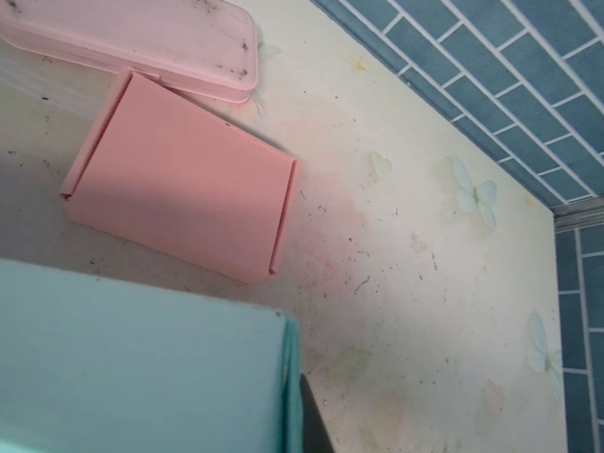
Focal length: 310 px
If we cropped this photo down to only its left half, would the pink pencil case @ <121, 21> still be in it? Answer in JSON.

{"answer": "yes"}

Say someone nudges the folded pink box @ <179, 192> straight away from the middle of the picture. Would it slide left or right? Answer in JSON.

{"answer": "left"}

